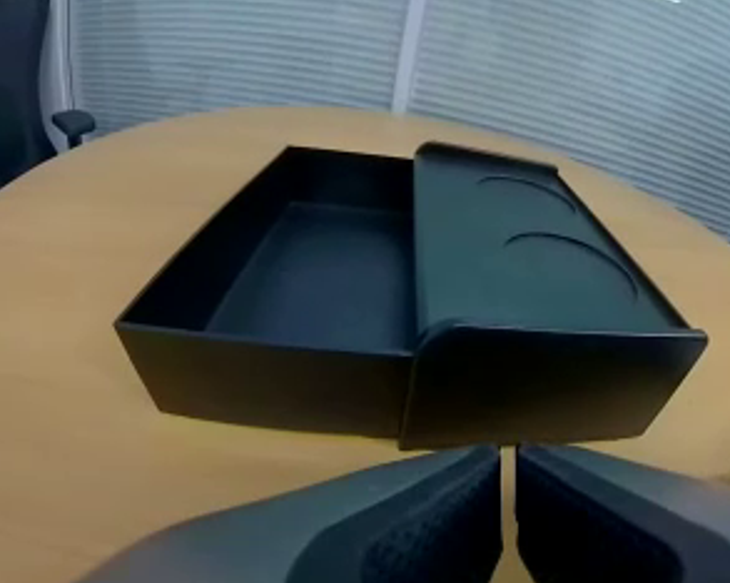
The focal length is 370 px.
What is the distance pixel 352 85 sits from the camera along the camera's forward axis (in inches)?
31.11

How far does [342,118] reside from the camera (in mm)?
660

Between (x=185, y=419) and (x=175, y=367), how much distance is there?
0.040m

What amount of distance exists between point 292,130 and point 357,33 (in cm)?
35.1

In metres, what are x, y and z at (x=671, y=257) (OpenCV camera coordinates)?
(0.361, -0.039, 0.347)

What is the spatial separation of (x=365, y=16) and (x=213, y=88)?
425 millimetres

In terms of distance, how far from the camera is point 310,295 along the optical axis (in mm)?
257

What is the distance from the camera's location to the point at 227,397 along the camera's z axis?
0.179 meters

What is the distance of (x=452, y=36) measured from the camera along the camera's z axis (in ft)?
2.179

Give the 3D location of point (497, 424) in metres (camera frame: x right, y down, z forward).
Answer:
(0.058, 0.063, 0.163)

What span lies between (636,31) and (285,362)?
0.857m

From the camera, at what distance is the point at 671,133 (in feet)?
1.943

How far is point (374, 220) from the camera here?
1.123 ft

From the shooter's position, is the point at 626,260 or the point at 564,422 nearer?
the point at 564,422

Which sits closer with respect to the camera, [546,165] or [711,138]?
[546,165]

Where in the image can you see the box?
[409, 305]

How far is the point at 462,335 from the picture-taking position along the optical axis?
5.23 inches

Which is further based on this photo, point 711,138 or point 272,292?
point 711,138
